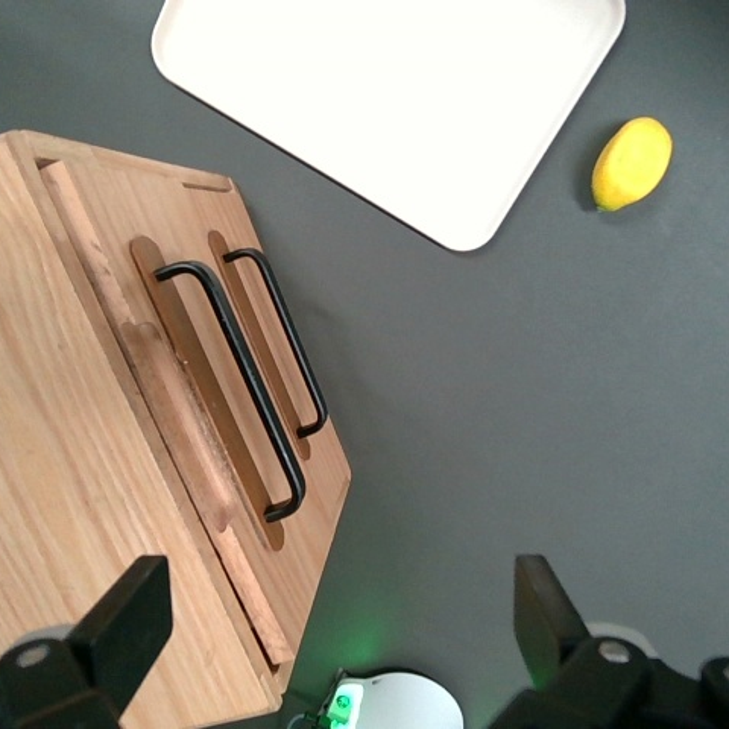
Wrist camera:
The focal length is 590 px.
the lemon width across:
5.5 cm
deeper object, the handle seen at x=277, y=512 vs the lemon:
the lemon
